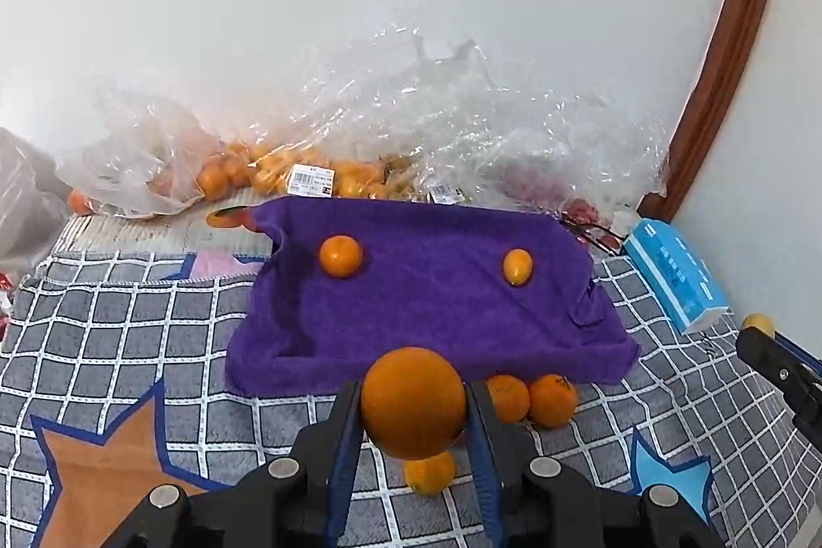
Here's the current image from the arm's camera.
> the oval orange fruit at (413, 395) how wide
roughly 1.1 inches
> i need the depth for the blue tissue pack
roughly 16.6 inches
